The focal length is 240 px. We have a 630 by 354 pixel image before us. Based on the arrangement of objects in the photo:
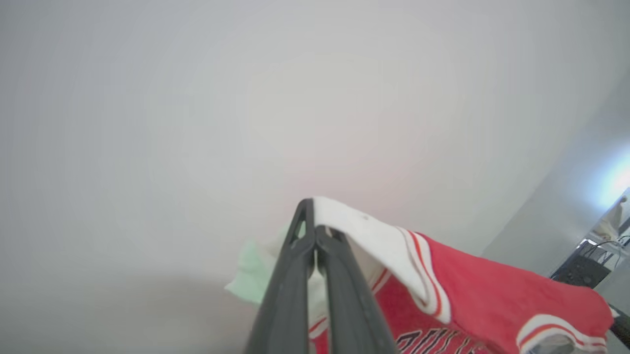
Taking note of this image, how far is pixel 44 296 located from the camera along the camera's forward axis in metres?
0.237

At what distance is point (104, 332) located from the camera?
281 mm

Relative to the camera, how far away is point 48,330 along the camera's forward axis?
9.94 inches
